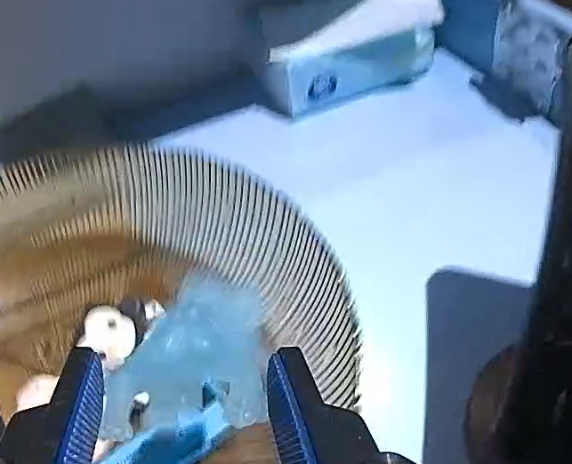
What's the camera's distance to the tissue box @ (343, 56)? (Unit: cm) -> 38.8 centimeters
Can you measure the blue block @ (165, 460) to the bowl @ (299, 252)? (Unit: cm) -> 10.3 centimeters
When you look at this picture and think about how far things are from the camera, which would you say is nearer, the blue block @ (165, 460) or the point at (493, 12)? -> The blue block @ (165, 460)
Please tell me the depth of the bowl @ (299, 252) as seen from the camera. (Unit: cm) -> 23.3 centimeters
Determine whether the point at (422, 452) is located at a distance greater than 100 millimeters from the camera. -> Yes
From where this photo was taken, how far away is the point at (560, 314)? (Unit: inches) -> 6.6 inches
